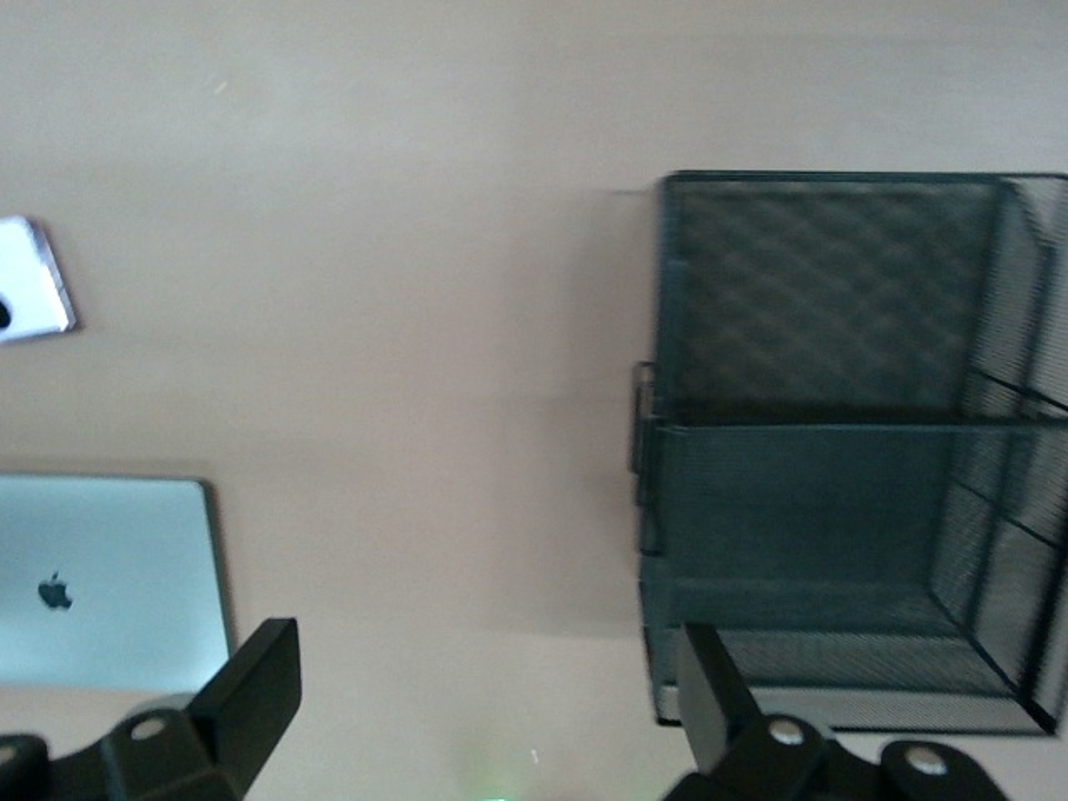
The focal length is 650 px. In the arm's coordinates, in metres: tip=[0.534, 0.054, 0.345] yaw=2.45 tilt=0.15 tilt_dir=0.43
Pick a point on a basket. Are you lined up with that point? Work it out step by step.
Basket: at (803, 501)
Spot straight below the gripper: (548, 369)
Gap right in the image ≈ 0.203 m
Gap up in the image ≈ -0.107 m
Image right, in the arm's axes = (cos(yaw), sin(yaw)) = (cos(2.45), sin(2.45)) = (-0.770, 0.638)
Image up, in the arm's axes = (-sin(yaw), cos(yaw)) = (-0.638, -0.770)
Move = gap right × image right + gap up × image up = 0.203 × (-0.770, 0.638) + (-0.107) × (-0.638, -0.770) = (-0.088, 0.212) m
Target = tip + move = (0.534, 0.054) + (-0.088, 0.212) = (0.446, 0.266) m
Length of the move = √((-0.088)² + 0.212²) = 0.230 m
Lined up (within 0.02 m)? 0.230 ≥ 0.02, so no
